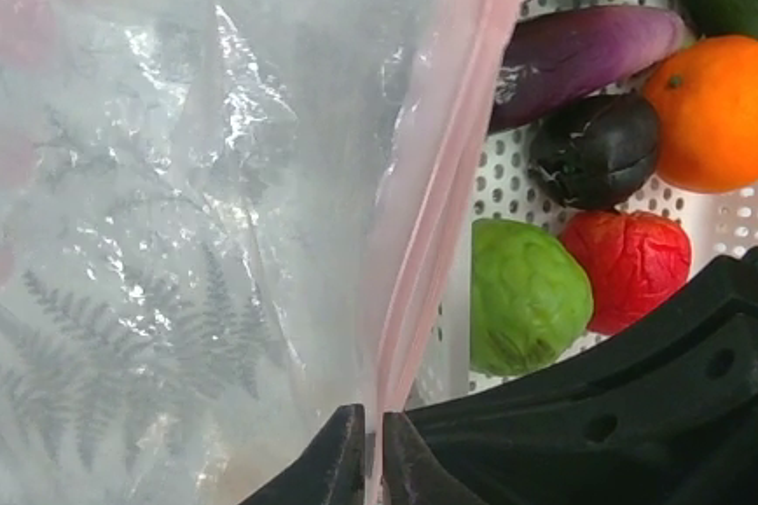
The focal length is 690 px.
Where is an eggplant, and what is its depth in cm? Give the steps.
Pixel: (568, 55)
Opposite edges: (557, 13), (593, 91)
Size in the image = sqrt((593 - 557)**2 + (91 - 13)**2) = 86 px
True size ~ 3.8 cm
Distance from the camera = focal length * true size / size in the image = 690 * 3.8 / 86 = 30.5 cm
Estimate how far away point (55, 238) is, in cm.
27.8
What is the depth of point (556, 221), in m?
0.37
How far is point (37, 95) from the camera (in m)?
0.26
